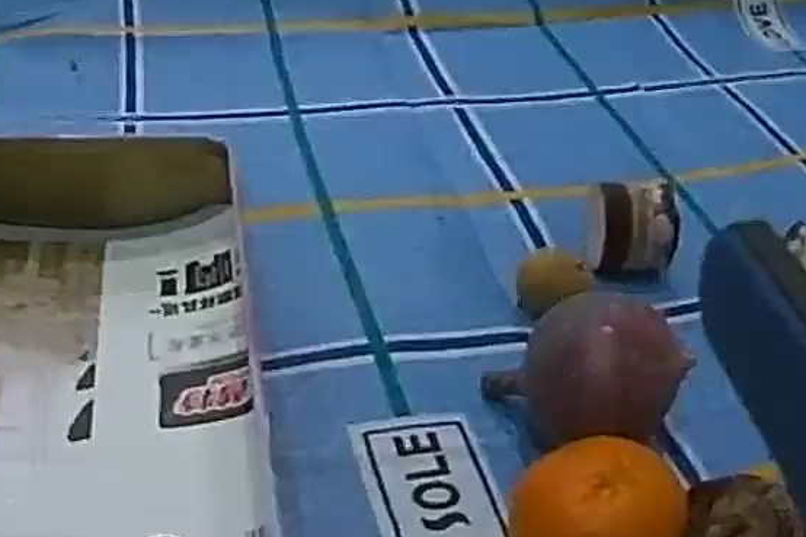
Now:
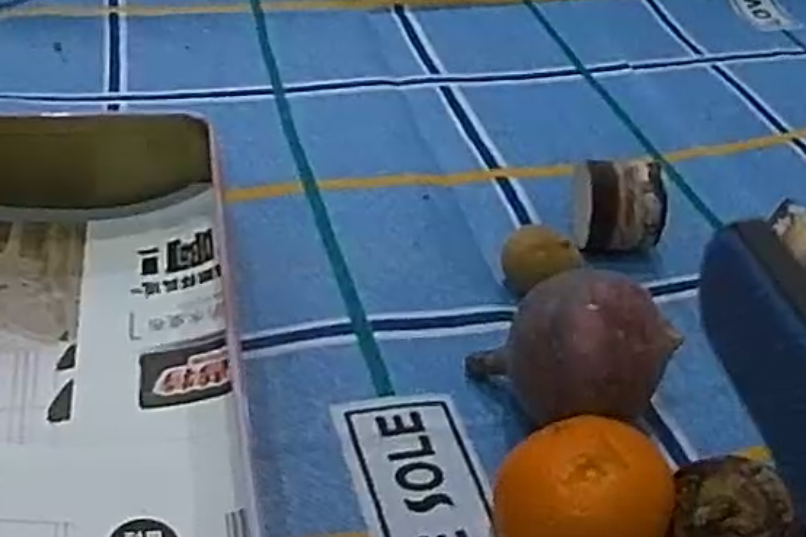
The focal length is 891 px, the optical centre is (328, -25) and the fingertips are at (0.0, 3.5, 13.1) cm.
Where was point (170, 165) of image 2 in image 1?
[187, 186]
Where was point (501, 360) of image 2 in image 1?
[516, 380]
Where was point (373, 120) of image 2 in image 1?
[387, 141]
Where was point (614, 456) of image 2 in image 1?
[627, 475]
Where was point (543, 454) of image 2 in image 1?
[557, 473]
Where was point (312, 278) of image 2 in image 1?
[329, 299]
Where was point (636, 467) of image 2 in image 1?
[648, 486]
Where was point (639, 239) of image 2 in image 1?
[652, 261]
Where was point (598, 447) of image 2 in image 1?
[611, 466]
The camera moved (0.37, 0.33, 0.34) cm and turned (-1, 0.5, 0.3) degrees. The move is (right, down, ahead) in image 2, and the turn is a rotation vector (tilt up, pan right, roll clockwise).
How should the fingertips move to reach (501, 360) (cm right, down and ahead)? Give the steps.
In image 1: (516, 380)
Lens distortion: too large to triangulate
Estimated depth ≈ 25.4 cm
Right of the camera ≈ 5.4 cm
Down from the camera ≈ 11.9 cm
From the fingertips = (right, down, depth) − fingertips = (5.4, 11.9, 25.4) − (0.0, 3.5, 13.1) = (5.4, 8.4, 12.3) cm
Is that point where the fingertips would close? no
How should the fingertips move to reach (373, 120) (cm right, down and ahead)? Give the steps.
In image 1: (387, 141)
Lens distortion: small
With the camera's turn undone = (387, 141) rotated by (1, -0.5, -0.3) degrees = (380, 125)
Disparity in x = 380 − 373 = 7 px, too small to triangulate
Estimated depth ≈ 39.2 cm
Right of the camera = (x − centre x) × depth / focal length = (373 − 328) × 39.2 / 891 = 2.0 cm
Down from the camera = (y − centre y) × depth / focal length = (120 − (-25)) × 39.2 / 891 = 6.4 cm
From the fingertips = (right, down, depth) − fingertips = (2.0, 6.4, 39.2) − (0.0, 3.5, 13.1) = (2.0, 2.9, 26.1) cm
Is that point where the fingertips would close? no
